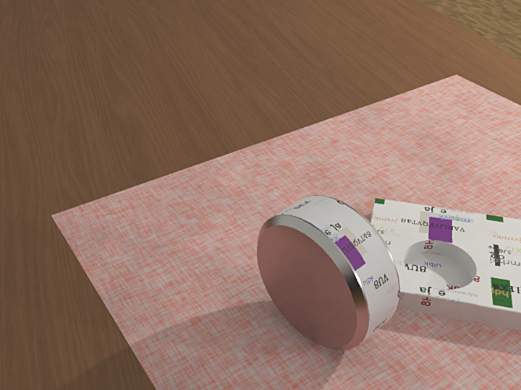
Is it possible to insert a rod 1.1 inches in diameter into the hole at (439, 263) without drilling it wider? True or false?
true
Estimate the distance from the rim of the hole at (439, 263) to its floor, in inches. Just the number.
0.5
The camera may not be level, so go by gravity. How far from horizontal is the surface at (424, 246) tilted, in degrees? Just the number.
90
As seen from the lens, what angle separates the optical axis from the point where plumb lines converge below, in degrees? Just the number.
53
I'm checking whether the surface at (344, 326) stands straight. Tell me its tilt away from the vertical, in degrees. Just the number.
0
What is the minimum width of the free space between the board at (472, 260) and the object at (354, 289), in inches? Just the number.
0.5
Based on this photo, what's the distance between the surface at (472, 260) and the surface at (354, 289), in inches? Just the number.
5.1
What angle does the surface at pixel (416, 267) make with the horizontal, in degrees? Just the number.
0
